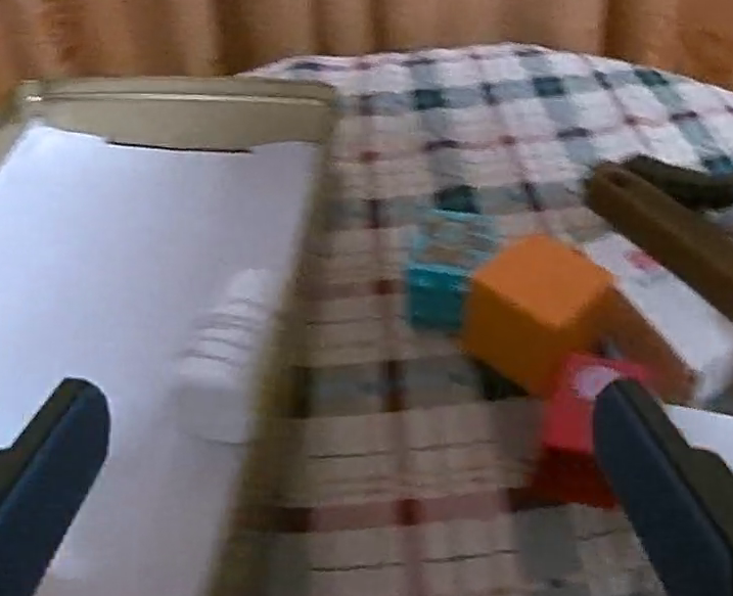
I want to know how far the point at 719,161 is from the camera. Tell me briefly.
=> Roughly 319 mm.
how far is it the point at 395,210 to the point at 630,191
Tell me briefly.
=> Somewhere around 118 mm.
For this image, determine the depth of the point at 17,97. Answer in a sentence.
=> I'd say 311 mm.
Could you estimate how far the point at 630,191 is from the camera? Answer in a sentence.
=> It's roughly 248 mm from the lens.
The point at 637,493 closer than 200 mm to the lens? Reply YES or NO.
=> YES
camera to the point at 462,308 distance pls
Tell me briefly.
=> Depth: 238 mm.
